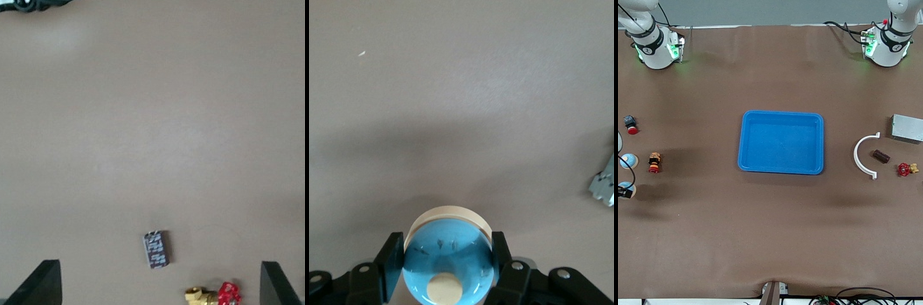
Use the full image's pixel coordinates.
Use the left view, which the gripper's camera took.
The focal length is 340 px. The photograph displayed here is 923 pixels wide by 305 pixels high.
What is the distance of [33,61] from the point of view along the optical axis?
1.849 feet

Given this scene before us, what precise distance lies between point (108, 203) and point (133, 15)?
28.4 centimetres

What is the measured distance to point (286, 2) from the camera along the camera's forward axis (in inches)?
16.85

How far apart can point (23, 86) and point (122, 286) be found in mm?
356

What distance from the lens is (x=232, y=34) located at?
0.45 m

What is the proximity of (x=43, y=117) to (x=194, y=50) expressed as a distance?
264 mm

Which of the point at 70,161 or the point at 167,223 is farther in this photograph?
the point at 70,161

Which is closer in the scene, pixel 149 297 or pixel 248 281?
pixel 248 281

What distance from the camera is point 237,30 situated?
0.45 meters

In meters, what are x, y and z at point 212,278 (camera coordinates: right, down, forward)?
(0.085, 0.176, 0.468)

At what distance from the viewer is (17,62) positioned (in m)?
0.57

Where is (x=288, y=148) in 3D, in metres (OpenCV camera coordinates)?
(0.179, -0.006, 0.430)

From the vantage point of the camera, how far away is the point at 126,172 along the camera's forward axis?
0.51 meters

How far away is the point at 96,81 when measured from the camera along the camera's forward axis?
20.68 inches

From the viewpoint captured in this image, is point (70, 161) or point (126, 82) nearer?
point (126, 82)

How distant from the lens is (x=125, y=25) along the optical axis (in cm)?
50.8

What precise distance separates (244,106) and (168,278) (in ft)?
0.88
